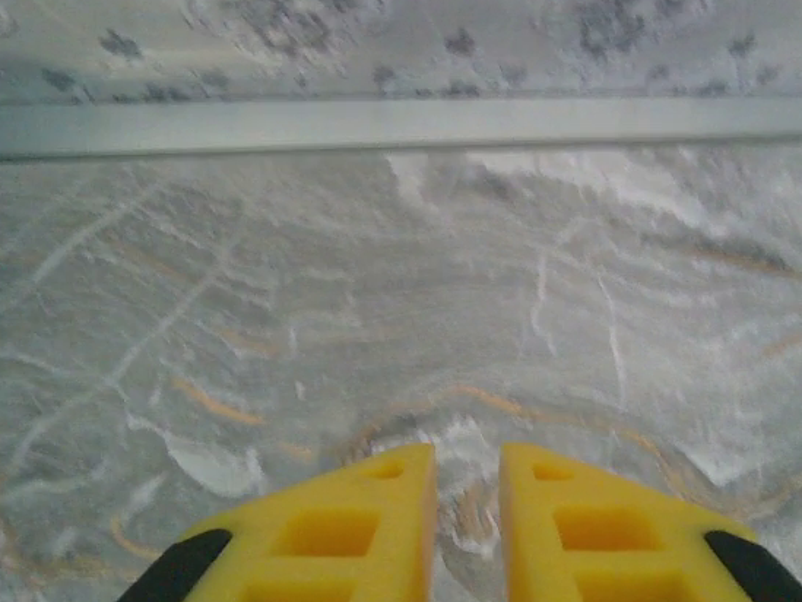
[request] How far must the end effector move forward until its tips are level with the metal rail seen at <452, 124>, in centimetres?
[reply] roughly 15.0 centimetres
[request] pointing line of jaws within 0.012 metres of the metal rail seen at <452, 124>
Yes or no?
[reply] no
